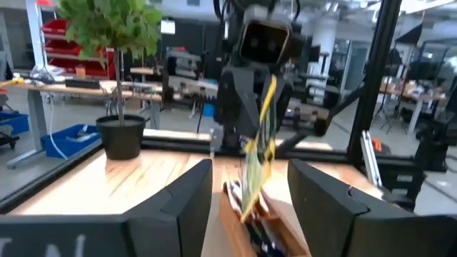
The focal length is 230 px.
Measured only along the gripper's pointing direction, how far away from the fingertips is the wooden tray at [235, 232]? No need to be exact. Answer: 15 centimeters.
how much do i slide the jaws over and up or down so they're lined up on the wooden tray
No need to be exact. Answer: 0 centimeters left; 18 centimeters down.
